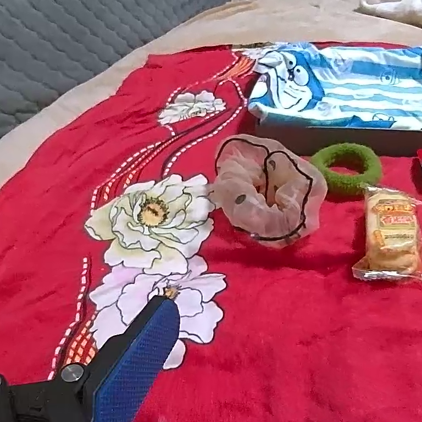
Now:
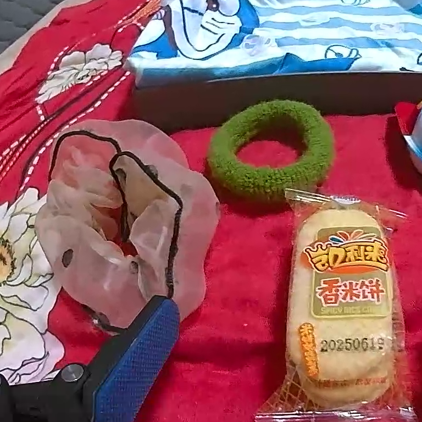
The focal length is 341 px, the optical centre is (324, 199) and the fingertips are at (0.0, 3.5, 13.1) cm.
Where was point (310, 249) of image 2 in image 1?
[375, 206]
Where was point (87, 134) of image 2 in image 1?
[245, 141]
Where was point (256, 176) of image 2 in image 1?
[342, 178]
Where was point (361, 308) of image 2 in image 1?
[402, 225]
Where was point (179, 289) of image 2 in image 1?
[307, 222]
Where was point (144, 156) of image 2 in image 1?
[290, 155]
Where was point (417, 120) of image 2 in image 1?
out of view
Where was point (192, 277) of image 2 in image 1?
[313, 218]
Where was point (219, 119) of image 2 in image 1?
[312, 151]
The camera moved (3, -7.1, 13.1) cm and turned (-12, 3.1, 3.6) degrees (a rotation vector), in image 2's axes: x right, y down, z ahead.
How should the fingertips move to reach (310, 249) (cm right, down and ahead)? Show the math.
Same point in image 1: (375, 206)
Lens distortion: small
With the camera's turn undone = (375, 206) rotated by (12, -3.1, -3.6) degrees = (355, 131)
Parallax in y = 131 - 249 = -118 px
Pixels from centre = 131 - 199 = -68 px
Depth = (focal length * move down - pixels from centre * move ahead) / parallax = (341 * (-7.1) - (-68) * 13.1) / (-118) = (-2421.1 - (-890.8)) / (-118) = -1530.3 / (-118) = 13.0 cm
Right of the camera = (x - centre x) * depth / focal length = (310 - 324) * 13.0 / 341 = -0.5 cm
Down from the camera = (y - centre y) * depth / focal length = (249 - 199) * 13.0 / 341 = 1.9 cm
From the fingertips = (right, down, depth) - fingertips = (-0.5, 1.9, 13.0) - (0.0, 3.5, 13.1) = (-0.5, -1.6, -0.1) cm
Between the fingers? maybe
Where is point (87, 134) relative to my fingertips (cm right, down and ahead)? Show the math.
Same point in image 1: (245, 141)
Lens distortion: too large to triangulate
Depth: about 13.6 cm
Right of the camera: about -11.7 cm
Down from the camera: about -3.2 cm
From the fingertips = (right, down, depth) - fingertips = (-11.7, -3.2, 13.6) - (0.0, 3.5, 13.1) = (-11.7, -6.7, 0.5) cm
Between the fingers? no
